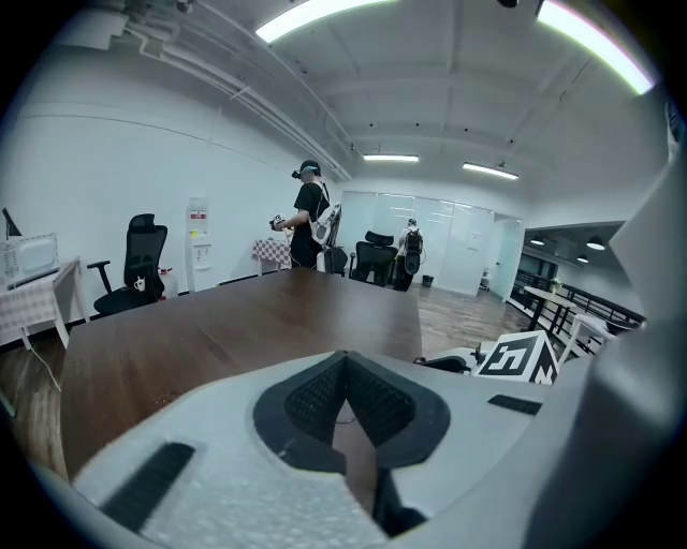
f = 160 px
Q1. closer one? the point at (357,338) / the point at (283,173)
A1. the point at (357,338)

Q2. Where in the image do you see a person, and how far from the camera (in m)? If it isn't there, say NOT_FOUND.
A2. (313,214), 1.30 m

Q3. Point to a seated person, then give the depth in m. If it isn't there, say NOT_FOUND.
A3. NOT_FOUND

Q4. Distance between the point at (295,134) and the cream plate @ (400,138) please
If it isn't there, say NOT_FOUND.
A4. NOT_FOUND

